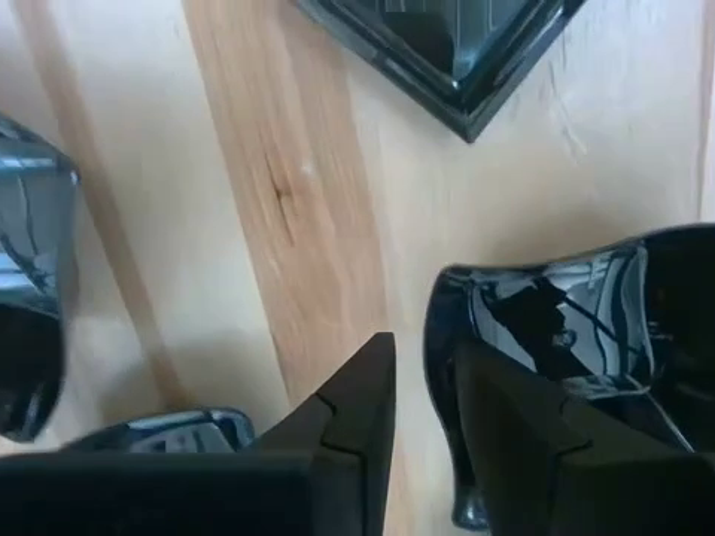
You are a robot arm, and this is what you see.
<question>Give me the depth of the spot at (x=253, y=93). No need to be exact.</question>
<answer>Approximately 13 centimetres.</answer>
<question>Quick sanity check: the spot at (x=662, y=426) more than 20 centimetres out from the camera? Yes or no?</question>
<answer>No.</answer>
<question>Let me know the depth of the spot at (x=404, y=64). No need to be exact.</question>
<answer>Approximately 11 centimetres.</answer>
